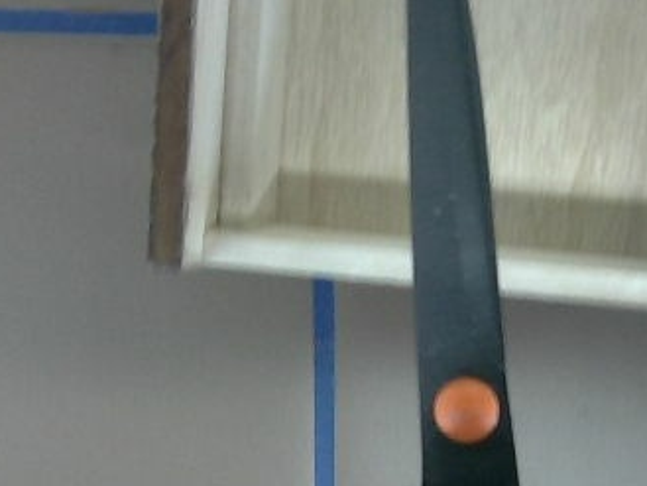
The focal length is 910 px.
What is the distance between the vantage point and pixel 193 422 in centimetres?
43.2

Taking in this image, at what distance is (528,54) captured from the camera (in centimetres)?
29.3

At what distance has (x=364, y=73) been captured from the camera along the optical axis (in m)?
0.300

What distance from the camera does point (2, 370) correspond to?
0.436m

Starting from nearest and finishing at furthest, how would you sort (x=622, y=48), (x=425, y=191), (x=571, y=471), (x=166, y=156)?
1. (x=425, y=191)
2. (x=166, y=156)
3. (x=622, y=48)
4. (x=571, y=471)

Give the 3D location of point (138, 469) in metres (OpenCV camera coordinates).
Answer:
(-0.088, 0.108, 0.435)

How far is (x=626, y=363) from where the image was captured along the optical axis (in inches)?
16.61

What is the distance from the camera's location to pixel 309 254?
0.276 m

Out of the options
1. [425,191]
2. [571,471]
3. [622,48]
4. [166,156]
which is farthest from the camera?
[571,471]

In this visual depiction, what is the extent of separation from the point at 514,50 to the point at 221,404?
8.82 inches

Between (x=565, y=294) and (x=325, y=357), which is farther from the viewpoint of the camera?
(x=325, y=357)

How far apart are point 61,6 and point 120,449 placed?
205 mm

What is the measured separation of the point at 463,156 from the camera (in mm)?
146

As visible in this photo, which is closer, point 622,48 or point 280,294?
point 622,48

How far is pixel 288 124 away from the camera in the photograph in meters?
0.303

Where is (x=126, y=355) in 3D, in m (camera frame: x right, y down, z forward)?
(-0.092, 0.053, 0.432)

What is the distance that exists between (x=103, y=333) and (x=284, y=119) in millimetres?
179

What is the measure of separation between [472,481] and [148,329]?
308 mm

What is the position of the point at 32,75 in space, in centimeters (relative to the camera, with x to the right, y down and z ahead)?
(-13.1, -7.5, 42.9)

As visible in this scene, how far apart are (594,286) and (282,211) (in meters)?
0.105

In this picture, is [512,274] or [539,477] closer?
[512,274]

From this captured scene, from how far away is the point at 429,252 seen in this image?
14.6 cm

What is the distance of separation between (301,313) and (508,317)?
0.319 feet
